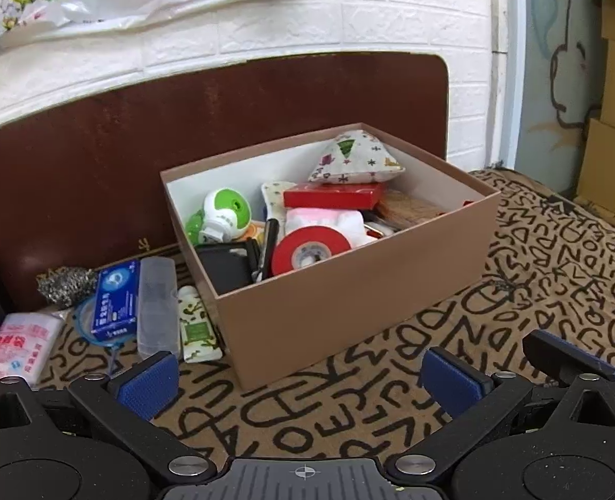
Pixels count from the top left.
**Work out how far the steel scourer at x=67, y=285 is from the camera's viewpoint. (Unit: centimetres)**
43.2 cm

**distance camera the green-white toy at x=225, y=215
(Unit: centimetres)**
42.1 cm

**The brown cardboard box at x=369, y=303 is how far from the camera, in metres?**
0.348 m

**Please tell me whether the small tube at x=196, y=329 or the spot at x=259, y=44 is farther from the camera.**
The spot at x=259, y=44

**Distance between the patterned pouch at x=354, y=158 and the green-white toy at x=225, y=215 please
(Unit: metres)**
0.170 m

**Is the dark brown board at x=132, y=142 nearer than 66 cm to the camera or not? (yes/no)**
Yes

